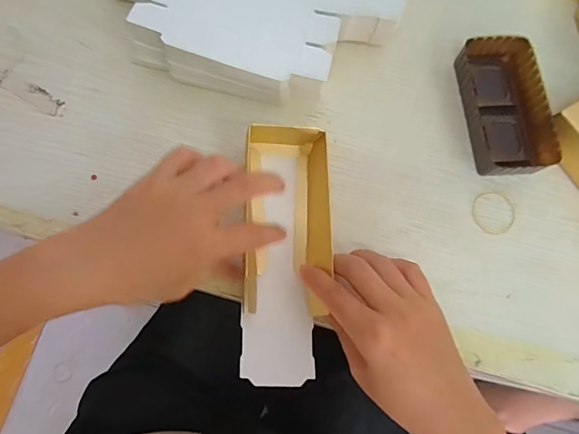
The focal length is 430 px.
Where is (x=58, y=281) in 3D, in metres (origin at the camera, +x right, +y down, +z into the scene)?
(-0.136, 0.038, 0.242)

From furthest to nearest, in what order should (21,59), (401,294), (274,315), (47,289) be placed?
(21,59) > (274,315) > (401,294) > (47,289)

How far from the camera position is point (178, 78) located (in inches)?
13.62

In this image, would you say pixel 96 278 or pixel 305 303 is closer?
pixel 96 278

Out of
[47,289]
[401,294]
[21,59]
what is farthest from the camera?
[21,59]

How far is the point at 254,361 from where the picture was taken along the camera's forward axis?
301 millimetres

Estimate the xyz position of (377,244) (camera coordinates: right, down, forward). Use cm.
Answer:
(6.8, 2.2, 34.0)

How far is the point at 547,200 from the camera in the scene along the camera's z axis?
36.4cm

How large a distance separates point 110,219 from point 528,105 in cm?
33.8

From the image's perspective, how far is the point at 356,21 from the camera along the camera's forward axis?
35.4 cm

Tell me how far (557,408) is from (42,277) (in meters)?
0.848

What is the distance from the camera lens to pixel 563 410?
2.509 feet

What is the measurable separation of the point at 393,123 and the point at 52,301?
0.287 meters

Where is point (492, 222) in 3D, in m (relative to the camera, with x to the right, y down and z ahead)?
(0.158, 0.005, 0.352)

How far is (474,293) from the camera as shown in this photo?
33.6 cm

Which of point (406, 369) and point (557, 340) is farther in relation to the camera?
point (557, 340)

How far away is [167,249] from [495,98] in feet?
0.983

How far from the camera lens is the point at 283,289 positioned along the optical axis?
32.1 cm

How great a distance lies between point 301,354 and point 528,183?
9.03 inches

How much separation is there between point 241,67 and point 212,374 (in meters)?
0.324

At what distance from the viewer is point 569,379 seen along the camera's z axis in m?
0.328

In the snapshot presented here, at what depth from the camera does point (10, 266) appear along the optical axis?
0.240 metres

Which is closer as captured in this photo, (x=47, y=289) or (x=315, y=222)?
(x=47, y=289)
